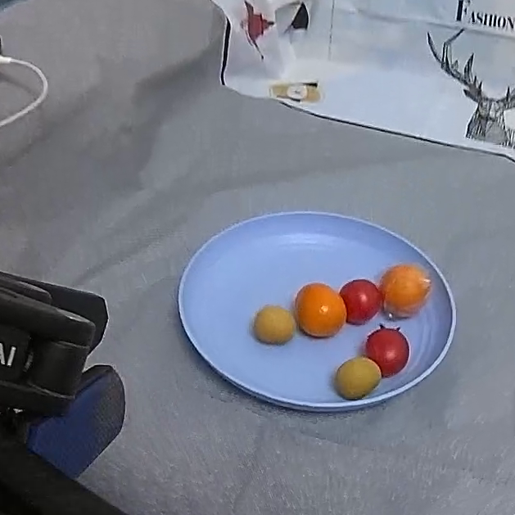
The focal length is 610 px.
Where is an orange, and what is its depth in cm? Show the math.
Location: (322, 314)
Endpoints: (320, 283), (320, 336)
Size in the image = 336 - 283 = 53 px
True size ≈ 3.7 cm
Depth = focal length * true size / size in the image = 610 * 3.7 / 53 = 42.6 cm
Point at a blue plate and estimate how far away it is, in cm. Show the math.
Location: (258, 262)
Endpoints: (179, 311), (454, 311)
Size in the image = 454 - 179 = 275 px
True size ≈ 19.5 cm
Depth = focal length * true size / size in the image = 610 * 19.5 / 275 = 43.3 cm
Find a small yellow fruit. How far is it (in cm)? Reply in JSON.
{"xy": [272, 325], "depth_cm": 41.1}
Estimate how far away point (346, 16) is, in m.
0.775
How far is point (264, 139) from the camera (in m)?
0.642
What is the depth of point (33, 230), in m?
0.442
